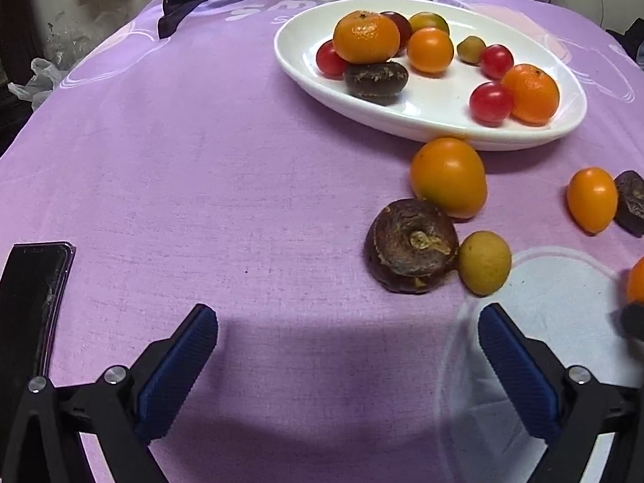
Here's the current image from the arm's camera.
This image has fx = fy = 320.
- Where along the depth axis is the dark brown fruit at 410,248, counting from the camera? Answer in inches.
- 5.2 inches.
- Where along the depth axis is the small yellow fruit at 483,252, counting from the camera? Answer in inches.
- 5.0 inches.
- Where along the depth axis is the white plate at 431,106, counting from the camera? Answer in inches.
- 8.2 inches.
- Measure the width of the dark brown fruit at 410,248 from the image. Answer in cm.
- I'd say 3.9 centimetres.
